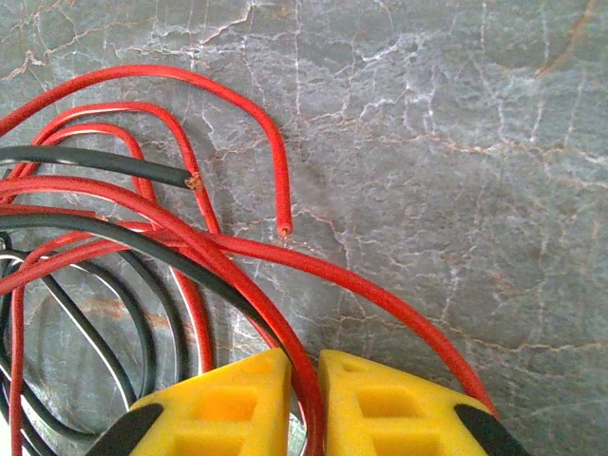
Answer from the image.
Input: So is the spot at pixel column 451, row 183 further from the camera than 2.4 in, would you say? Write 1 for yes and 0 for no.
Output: 1
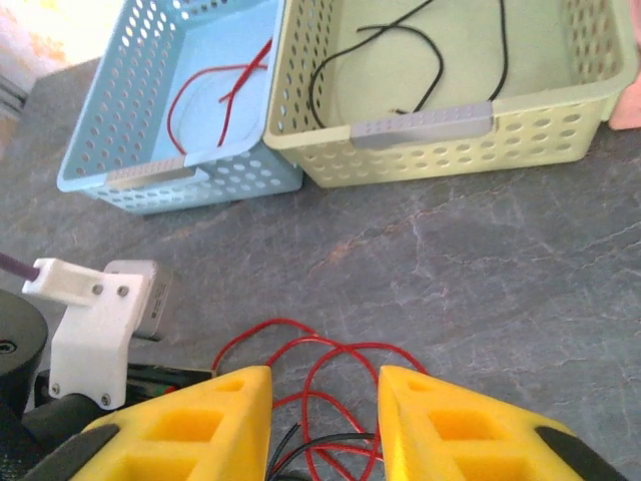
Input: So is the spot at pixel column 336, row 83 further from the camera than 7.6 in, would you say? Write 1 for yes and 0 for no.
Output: 1
